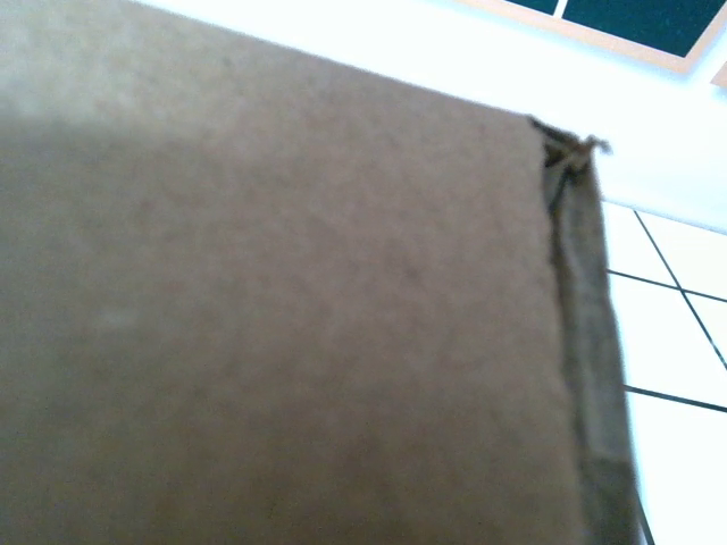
The z-distance from the camera to the spot at pixel (x=708, y=388) is 258 millimetres.
Seen from the camera, the spot at pixel (x=595, y=99) lies at a depth of 369 millimetres.
In camera coordinates, the spot at pixel (x=529, y=97) has a depth of 371 millimetres.
The camera's distance to the spot at pixel (x=600, y=73) comes out to 355 millimetres.
Relative to the camera, the spot at pixel (x=464, y=93) sits at a depth of 373 millimetres.
The photo places the spot at pixel (x=627, y=338) at a depth of 271 millimetres.
The estimated depth of the spot at pixel (x=358, y=22) from the camera is 343 millimetres.
